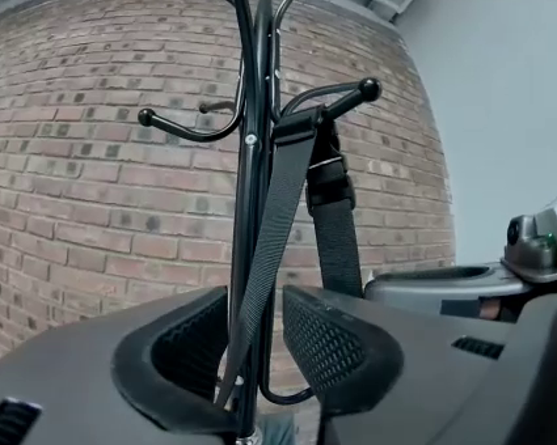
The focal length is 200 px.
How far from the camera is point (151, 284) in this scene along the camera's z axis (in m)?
0.420

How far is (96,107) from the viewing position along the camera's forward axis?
37.7cm

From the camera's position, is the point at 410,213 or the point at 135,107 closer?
the point at 135,107

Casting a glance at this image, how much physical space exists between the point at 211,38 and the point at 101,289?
2.847 ft

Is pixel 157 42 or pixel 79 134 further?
pixel 157 42

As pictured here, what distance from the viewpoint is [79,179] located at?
1.201ft

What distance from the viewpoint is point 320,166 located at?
6.82 inches

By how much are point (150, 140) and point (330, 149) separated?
0.490 metres

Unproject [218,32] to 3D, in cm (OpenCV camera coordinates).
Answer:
(-20.7, -69.5, 50.3)

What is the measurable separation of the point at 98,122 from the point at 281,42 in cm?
70.2

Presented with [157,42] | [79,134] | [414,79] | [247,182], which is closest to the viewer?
[247,182]

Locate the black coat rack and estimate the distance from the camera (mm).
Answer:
(254, 122), 185 mm

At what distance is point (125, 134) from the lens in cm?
40.8

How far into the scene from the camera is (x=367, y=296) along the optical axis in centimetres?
13.8

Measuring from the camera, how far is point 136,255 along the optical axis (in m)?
0.412

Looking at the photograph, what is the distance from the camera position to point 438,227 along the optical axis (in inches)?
28.40

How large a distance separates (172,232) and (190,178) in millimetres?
142

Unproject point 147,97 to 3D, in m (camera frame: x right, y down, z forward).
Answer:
(-0.378, -0.357, 0.427)

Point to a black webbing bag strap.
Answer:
[282,198]
